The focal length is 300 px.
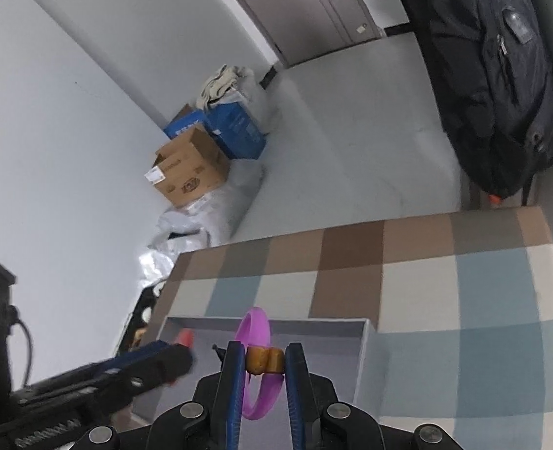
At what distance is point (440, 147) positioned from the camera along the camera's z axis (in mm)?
891

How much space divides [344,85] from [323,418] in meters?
1.758

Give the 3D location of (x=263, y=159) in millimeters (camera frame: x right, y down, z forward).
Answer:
(-61, -310, 1407)

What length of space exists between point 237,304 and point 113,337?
3.080ft

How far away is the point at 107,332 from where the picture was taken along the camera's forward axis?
3.114 ft

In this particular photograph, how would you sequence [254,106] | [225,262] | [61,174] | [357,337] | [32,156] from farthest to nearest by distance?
[254,106] > [61,174] > [32,156] > [225,262] > [357,337]

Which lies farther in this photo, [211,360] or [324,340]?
[211,360]

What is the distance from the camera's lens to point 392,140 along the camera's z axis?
1040mm

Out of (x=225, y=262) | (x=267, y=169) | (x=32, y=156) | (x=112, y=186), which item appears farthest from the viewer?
(x=267, y=169)

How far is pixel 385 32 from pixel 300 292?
92.05 inches

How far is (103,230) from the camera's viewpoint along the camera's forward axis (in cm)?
100.8

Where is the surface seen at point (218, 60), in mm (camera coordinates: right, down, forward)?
(-362, -1090, 1738)

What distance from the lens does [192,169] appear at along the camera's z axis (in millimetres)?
1113

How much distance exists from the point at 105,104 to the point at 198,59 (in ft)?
2.534

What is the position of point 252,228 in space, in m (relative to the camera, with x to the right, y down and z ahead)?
(-0.088, 0.013, 1.102)

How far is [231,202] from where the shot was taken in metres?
1.127

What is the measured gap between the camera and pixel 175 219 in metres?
1.186

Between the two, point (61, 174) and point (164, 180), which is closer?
point (61, 174)

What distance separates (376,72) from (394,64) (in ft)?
0.402

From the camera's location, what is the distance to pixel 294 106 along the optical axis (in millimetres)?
1658

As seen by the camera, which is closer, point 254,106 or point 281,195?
point 281,195

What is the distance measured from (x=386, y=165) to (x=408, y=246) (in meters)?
0.800

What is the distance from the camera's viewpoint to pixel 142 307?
1.045 m
